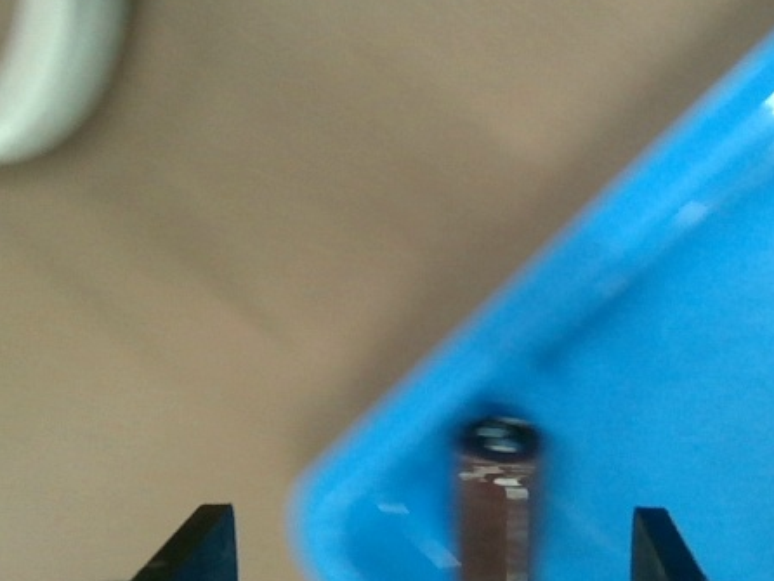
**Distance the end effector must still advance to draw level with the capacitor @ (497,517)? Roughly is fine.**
3cm

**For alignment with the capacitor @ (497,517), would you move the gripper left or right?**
right

